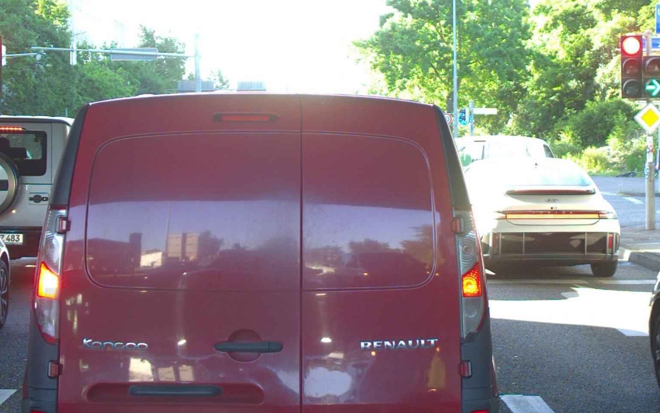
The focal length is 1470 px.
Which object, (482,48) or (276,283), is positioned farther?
(482,48)

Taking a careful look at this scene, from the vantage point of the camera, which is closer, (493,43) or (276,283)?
(276,283)

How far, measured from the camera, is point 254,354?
16.7ft

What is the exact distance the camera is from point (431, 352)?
5.13 meters

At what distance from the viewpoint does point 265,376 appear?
5.08 meters

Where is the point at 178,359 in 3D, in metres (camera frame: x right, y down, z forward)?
(-0.52, 0.52, 5.08)

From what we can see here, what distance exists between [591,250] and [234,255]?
12635 mm

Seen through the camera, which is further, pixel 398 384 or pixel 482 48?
pixel 482 48

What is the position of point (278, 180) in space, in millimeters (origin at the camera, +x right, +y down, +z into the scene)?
(-178, -90, 5117)

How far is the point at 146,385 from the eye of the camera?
16.6 feet

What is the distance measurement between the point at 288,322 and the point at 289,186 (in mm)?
466

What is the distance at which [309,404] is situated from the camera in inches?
199

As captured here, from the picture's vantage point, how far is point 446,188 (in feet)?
17.0

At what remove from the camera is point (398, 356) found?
5.14m

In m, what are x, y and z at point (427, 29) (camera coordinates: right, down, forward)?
(4.84, -8.72, 73.14)

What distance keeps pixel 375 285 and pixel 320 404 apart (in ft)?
1.47

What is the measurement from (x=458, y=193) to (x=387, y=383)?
70 centimetres

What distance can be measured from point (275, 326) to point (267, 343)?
63 mm

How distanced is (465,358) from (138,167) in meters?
1.31

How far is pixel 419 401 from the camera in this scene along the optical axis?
509cm

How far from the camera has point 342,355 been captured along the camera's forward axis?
16.7 ft
